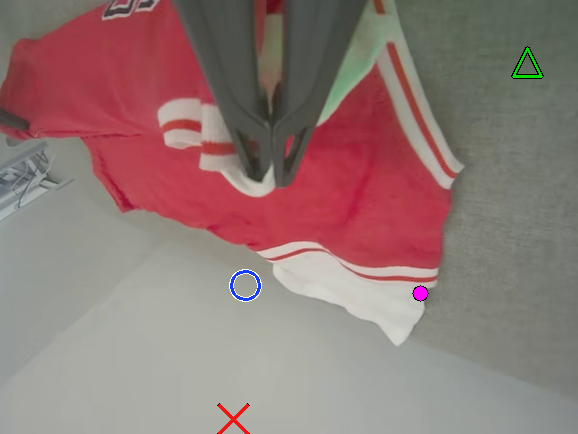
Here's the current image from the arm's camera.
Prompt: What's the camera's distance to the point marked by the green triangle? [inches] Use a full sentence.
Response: The point marked by the green triangle appears at a camera distance of 4.9 in.

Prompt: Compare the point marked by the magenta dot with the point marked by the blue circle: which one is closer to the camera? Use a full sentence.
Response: The nearer to the camera, of the point marked by the magenta dot and the point marked by the blue circle, is the point marked by the magenta dot.

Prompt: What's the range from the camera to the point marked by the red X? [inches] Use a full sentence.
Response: The photo places the point marked by the red X at a depth of 16.4 in.

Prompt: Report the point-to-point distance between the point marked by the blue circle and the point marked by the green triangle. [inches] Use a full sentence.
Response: Between the point marked by the blue circle and the point marked by the green triangle, the distance is 20.7 in.

